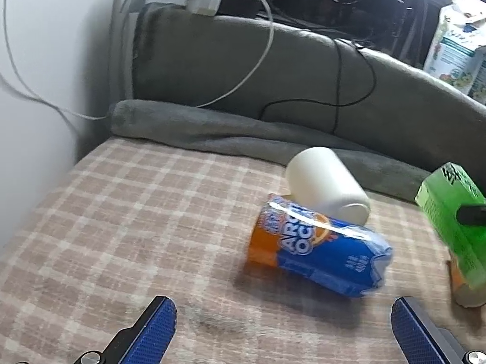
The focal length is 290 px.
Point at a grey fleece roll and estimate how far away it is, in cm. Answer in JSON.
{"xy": [206, 128], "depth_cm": 38.8}
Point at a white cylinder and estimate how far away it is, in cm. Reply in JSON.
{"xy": [327, 185], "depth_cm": 29.6}
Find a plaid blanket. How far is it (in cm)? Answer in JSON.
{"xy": [112, 236], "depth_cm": 24.8}
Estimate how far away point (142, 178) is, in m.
0.33
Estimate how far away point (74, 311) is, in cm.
17.7
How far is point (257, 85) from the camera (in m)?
0.39
